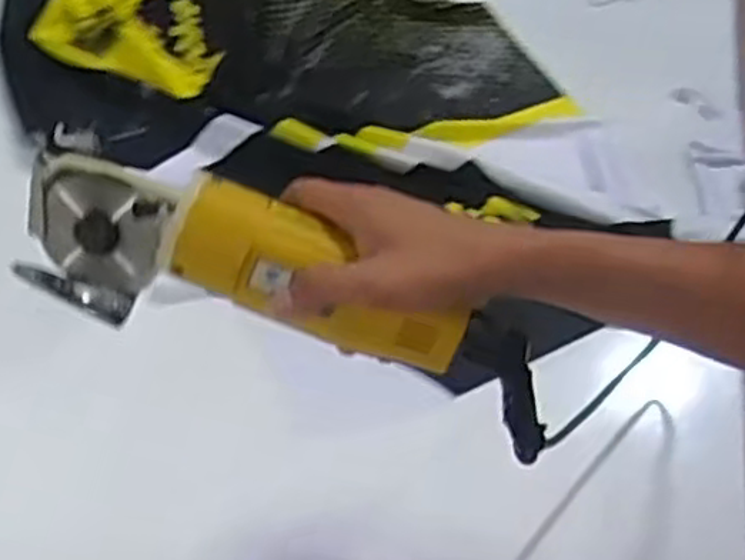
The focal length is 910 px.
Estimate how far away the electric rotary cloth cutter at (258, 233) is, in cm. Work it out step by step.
Edge pixels: (29, 204), (532, 375)
Physical size across the view ≈ 30.4 cm
Apparent size = √((532 − 29)² + (375 − 204)²) = 531 px
Depth = focal length × physical size ÷ apparent size = 910 × 30.4 ÷ 531 = 52.1 cm
